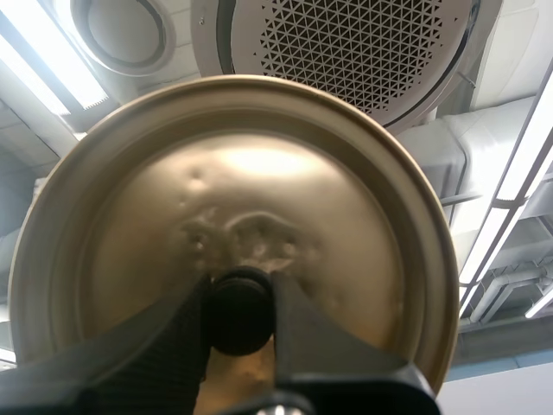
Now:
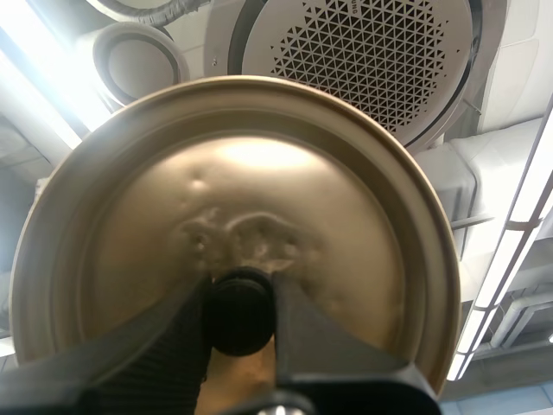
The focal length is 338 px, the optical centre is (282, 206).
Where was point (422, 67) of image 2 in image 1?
[418, 35]
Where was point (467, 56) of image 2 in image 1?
[464, 25]
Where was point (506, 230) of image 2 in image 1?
[492, 208]
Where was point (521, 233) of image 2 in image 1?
[506, 211]
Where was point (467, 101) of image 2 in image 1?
[461, 74]
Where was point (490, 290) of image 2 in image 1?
[473, 267]
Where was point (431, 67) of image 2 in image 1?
[427, 36]
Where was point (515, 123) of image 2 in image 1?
[508, 100]
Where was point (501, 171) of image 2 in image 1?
[491, 149]
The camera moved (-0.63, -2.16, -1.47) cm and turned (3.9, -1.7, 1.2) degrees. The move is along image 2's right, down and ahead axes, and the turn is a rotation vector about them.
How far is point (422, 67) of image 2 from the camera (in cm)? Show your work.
Match in image 1: (418, 35)
Lens distortion: small
Corrected for the turn = (418, 35) rotated by (-3.9, 1.7, -1.2) degrees = (422, 58)
Disparity in y = 58 - 67 = -9 px, too small to triangulate
Depth by eye ~ 100.2 cm
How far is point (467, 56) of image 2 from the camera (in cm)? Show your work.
Match in image 1: (464, 25)
Lens distortion: small
Corrected for the turn = (464, 25) rotated by (-3.9, 1.7, -1.2) degrees = (467, 47)
Disparity in y = 47 - 56 = -9 px, too small to triangulate
Depth by eye ~ 100.3 cm
